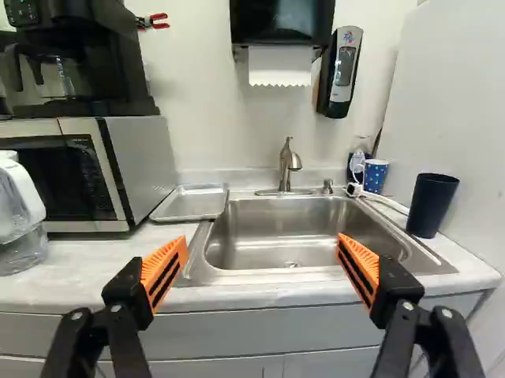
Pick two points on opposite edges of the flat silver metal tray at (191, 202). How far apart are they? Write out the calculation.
True size ≈ 24.3 cm
Endpoints: (160, 204), (226, 201)
Size in pixels = √((226 − 160)² + (204 − 201)²) = 66 px
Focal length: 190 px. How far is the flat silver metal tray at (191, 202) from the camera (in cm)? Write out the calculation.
Distance = focal length × true size ÷ size in pixels = 190 × 24.3 ÷ 66 = 70.0 cm
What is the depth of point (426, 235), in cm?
51.7
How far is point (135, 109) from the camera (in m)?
0.558
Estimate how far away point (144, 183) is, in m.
0.589
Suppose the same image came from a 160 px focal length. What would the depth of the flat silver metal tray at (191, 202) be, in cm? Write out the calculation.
Distance = focal length × true size ÷ size in pixels = 160 × 24.3 ÷ 66 = 58.9 cm
